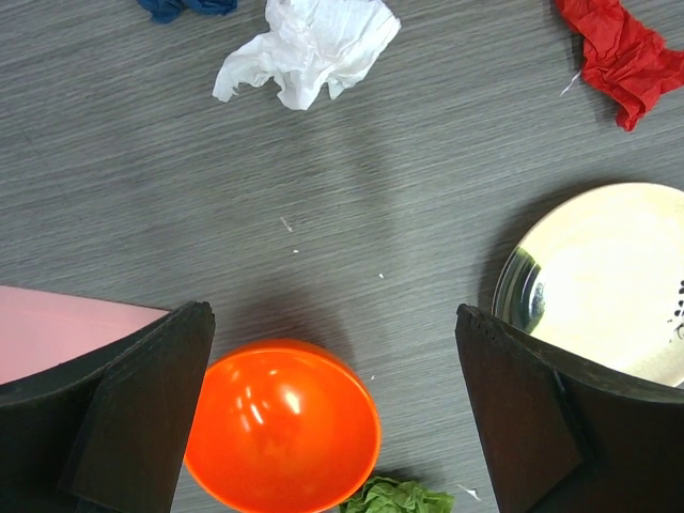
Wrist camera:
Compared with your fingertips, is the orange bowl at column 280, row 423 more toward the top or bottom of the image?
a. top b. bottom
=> b.
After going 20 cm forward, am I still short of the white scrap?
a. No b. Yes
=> a.
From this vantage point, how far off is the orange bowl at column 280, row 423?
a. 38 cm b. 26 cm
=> b.
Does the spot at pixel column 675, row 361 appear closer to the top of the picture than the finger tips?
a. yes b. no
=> b.
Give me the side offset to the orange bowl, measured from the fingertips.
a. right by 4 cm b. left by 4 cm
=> b.
